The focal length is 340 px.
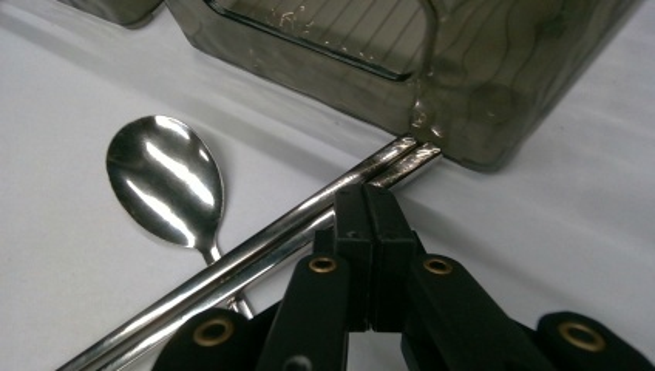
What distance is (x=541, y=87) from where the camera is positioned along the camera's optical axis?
7.9 cm

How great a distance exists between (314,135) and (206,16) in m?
0.061

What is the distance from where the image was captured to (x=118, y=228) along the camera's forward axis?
4.94 inches

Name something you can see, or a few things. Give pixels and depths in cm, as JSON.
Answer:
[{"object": "steel chopsticks", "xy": [255, 251], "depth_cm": 9.6}]

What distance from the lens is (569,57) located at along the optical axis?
72 mm

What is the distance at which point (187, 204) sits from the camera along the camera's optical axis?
0.120m

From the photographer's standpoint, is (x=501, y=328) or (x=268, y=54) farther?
(x=268, y=54)

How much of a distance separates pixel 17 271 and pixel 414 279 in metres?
0.145

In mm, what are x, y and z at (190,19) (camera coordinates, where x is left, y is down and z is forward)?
(55, -67, 135)

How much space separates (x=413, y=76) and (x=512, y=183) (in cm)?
5.2

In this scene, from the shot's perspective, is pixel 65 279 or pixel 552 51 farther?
pixel 65 279

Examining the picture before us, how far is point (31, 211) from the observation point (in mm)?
135

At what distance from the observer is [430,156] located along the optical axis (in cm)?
11.8

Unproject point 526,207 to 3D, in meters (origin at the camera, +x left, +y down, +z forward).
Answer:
(-0.064, 0.007, 0.108)

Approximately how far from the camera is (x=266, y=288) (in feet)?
0.316

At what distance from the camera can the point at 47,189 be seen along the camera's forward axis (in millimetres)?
138

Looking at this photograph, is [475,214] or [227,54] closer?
[475,214]

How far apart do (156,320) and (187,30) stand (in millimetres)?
119
